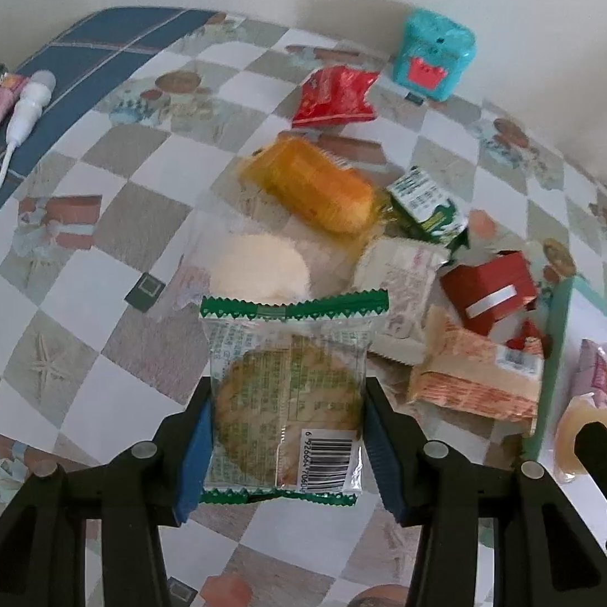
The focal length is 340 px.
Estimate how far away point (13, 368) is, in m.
0.182
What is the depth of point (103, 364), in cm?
19.3
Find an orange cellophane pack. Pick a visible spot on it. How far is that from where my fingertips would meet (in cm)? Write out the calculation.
Where the fingertips would meet: pixel (285, 387), depth ≈ 13.1 cm
Orange cellophane pack: pixel (331, 196), depth ≈ 20.6 cm
Ahead = object depth - fingertip depth = 20.6 - 13.1 = 7.5 cm
Right of the fingertips ≈ 2.9 cm
Down from the fingertips ≈ -9.9 cm
Distance = √(ahead² + right² + down²) = √(7.5² + 2.9² + (-9.9)²) = 12.8 cm
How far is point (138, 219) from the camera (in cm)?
23.0
